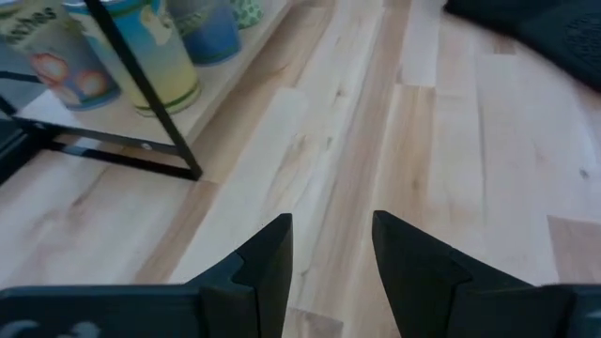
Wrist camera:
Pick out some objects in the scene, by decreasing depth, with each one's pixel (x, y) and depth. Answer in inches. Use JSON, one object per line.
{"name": "blue cup", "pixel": [208, 30], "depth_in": 11.7}
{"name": "yellow blue cup", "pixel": [146, 26], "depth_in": 8.8}

